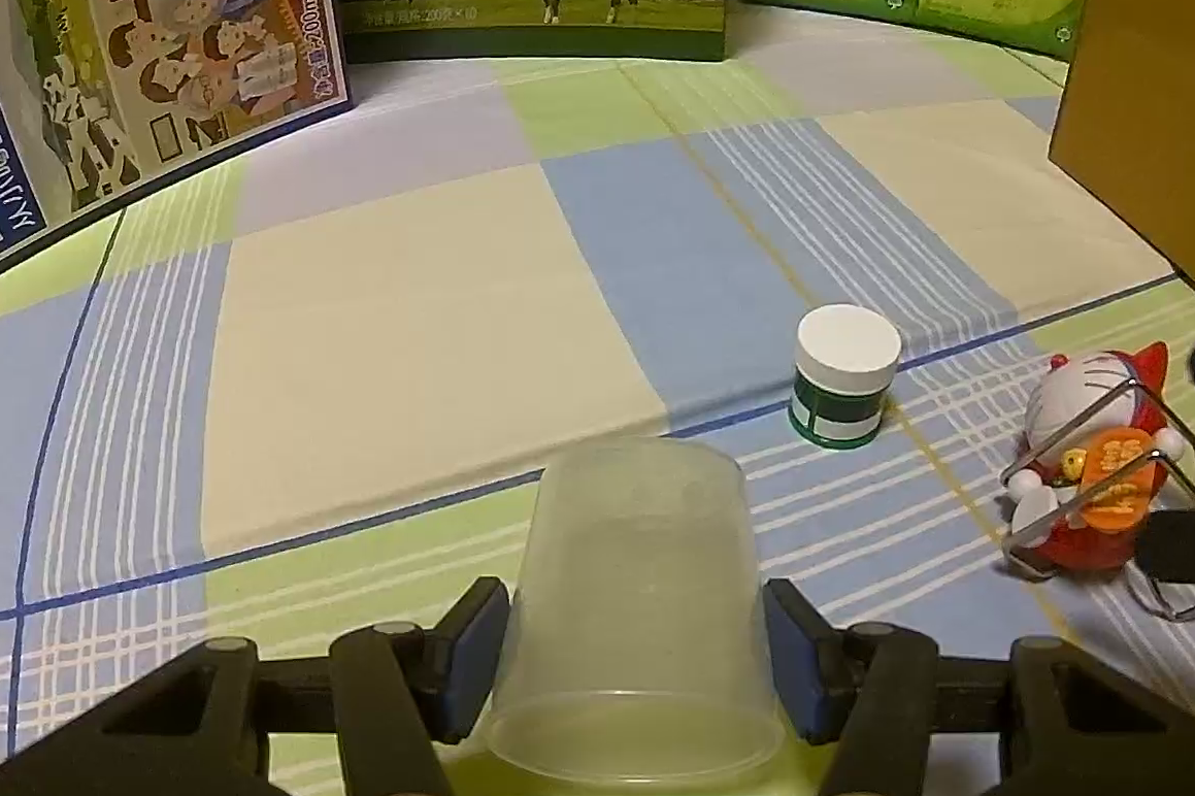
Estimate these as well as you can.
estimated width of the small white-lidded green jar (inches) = 1.1
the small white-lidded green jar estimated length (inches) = 1.7
